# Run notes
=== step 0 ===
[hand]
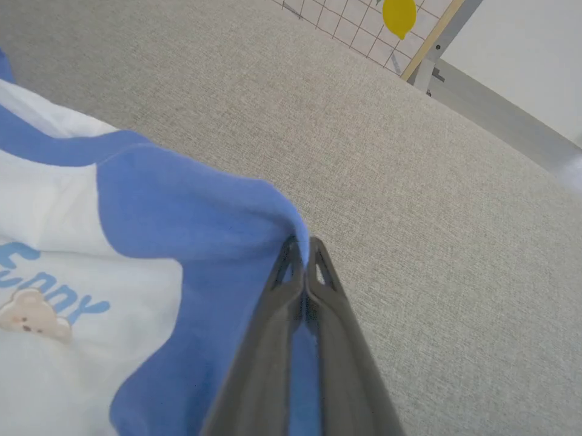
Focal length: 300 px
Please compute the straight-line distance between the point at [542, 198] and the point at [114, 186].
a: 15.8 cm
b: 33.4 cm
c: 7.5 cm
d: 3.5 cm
b
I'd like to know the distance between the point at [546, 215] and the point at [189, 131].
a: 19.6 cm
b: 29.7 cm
b
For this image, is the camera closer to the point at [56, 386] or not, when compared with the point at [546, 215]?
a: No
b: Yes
b
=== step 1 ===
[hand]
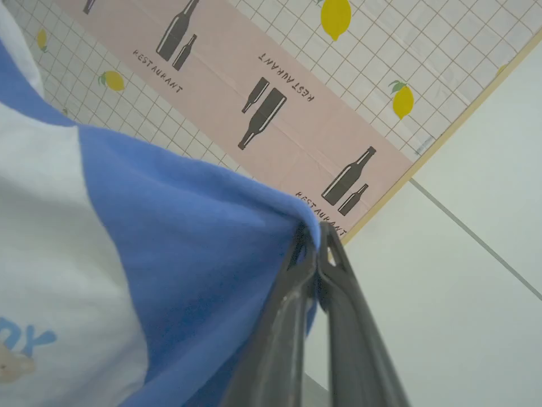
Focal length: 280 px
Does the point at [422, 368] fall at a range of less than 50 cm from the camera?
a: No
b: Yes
a
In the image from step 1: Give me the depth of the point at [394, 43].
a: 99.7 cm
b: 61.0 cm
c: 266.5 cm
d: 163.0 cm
b
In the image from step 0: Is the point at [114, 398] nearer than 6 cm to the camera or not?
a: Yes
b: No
b
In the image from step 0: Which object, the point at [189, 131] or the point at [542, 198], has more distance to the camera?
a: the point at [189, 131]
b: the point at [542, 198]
b
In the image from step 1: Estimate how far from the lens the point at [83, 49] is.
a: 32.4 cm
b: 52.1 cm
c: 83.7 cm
c
